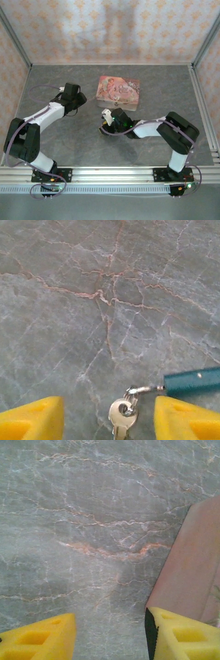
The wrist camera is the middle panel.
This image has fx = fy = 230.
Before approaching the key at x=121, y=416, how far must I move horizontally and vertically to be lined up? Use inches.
0.2 in right, 0.9 in down
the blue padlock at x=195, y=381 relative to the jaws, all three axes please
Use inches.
1.5 in right, 0.1 in up, 0.5 in forward
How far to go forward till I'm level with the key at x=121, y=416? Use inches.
0.6 in
